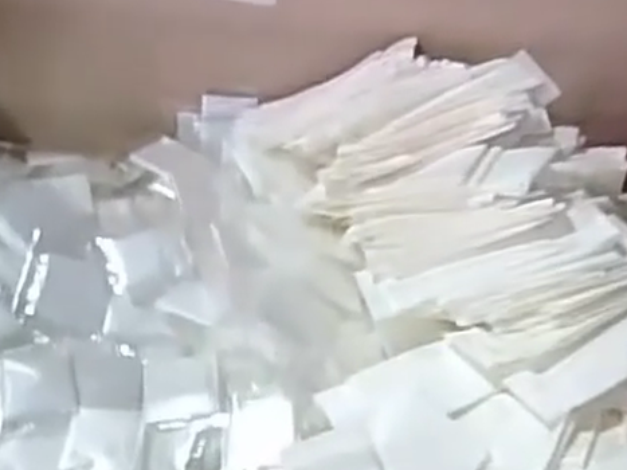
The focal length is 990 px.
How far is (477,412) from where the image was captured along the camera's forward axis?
0.458 meters

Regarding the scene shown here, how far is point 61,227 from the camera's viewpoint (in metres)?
0.566

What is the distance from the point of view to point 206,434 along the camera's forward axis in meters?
0.482

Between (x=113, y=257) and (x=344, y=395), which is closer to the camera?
(x=344, y=395)

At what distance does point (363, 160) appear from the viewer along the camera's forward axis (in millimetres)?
566

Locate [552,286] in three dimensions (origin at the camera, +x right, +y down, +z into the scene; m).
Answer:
(0.117, 0.025, 0.496)

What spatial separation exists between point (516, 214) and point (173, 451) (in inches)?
8.30

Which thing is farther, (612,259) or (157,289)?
(157,289)

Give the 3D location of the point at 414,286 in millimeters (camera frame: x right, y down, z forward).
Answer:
(51, 26, 508)

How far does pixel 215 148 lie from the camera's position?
65.0cm

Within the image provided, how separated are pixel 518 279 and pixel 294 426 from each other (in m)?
0.132

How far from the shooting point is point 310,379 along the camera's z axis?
51.2 centimetres

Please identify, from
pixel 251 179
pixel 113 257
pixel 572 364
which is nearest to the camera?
pixel 572 364

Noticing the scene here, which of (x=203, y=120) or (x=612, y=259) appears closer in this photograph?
(x=612, y=259)

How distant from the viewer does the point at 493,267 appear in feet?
1.652

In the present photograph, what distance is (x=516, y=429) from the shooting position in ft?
1.466

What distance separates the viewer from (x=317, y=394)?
50.0 centimetres

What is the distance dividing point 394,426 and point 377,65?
238 millimetres

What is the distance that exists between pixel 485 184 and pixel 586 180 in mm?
76

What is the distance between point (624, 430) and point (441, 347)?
0.092m

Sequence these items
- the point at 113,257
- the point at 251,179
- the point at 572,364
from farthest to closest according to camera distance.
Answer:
the point at 251,179 → the point at 113,257 → the point at 572,364

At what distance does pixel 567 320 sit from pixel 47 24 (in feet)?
1.278

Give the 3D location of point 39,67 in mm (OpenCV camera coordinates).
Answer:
(-186, -114, 664)
